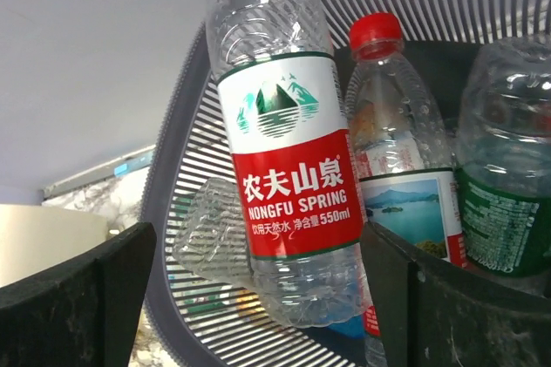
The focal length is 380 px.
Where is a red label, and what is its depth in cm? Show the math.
Position in the image: (302, 208)
Edge pixels: (243, 208), (357, 186)
Size in pixels = sqrt((357 - 243)^2 + (208 - 186)^2) = 116 px
Actual size: about 5.7 cm
Distance = focal length * actual size / size in pixels = 380 * 5.7 / 116 = 18.7 cm
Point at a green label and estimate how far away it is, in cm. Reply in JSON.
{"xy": [515, 224], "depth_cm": 18.9}
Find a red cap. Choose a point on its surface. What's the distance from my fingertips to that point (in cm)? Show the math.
Where the fingertips would meet: pixel (255, 228), depth: about 14.9 cm
Red cap: pixel (377, 28), depth: about 22.9 cm
Forward = object depth - fingertip depth = 22.9 - 14.9 = 8.0 cm
Right of the fingertips: about 7.0 cm
Down from the fingertips: about -11.2 cm
Straight-line distance = sqrt(forward^2 + right^2 + down^2) = sqrt(8.0^2 + 7.0^2 + (-11.2)^2) = 15.4 cm
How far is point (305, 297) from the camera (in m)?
0.184
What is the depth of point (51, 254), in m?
0.572
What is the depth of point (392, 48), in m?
0.231
